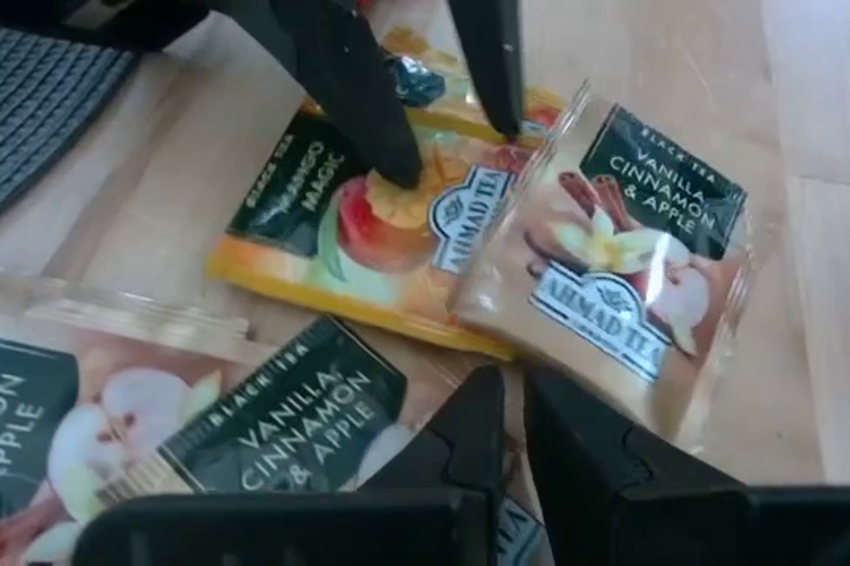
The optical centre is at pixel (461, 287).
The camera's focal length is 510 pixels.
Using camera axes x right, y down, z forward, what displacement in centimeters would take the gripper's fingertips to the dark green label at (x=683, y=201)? (4.4, -4.0, 1.4)
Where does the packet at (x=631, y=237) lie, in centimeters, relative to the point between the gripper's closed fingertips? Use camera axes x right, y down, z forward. (2.8, -3.1, 0.6)
